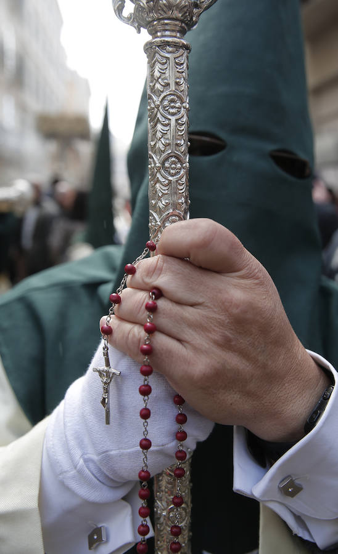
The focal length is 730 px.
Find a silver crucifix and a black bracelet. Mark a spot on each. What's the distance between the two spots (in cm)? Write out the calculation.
Silver crucifix: at (106, 382), depth ~ 41.5 cm
Black bracelet: at (281, 448), depth ~ 43.6 cm
Offset across the image ~ 11.1 cm
Depth offset = 43.6 - 41.5 = 2.1 cm
Total distance = sqrt(offset across the image**2 + depth offset**2) = sqrt(11.1**2 + 2.1**2) = 11.3 cm
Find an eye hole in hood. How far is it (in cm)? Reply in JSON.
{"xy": [291, 163], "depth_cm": 61.9}
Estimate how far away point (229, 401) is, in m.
0.408
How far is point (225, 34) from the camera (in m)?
0.582
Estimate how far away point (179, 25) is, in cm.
39.9
